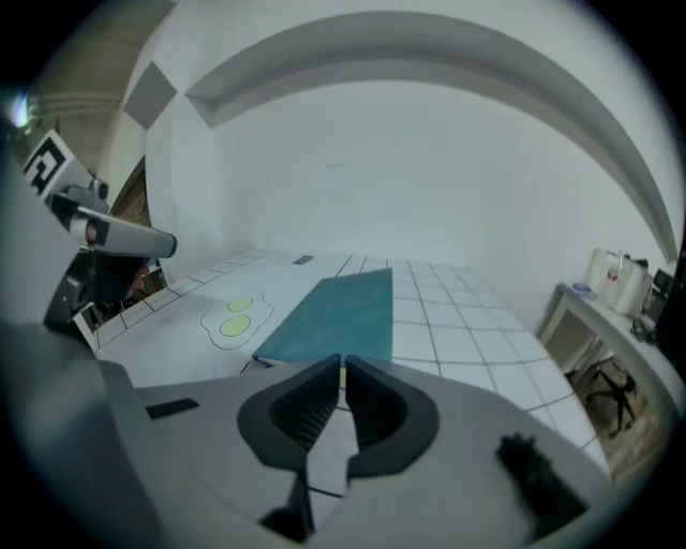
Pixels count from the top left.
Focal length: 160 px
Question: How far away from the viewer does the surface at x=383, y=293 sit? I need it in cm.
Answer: Approx. 30.6 cm.

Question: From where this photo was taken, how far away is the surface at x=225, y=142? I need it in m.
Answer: Approx. 0.468 m.

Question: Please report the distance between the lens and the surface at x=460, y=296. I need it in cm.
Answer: Approx. 29.8 cm.

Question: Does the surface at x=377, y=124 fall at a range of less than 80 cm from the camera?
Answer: Yes.

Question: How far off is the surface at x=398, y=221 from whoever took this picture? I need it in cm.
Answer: Approx. 47.3 cm.

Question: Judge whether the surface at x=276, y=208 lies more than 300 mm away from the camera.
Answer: Yes.

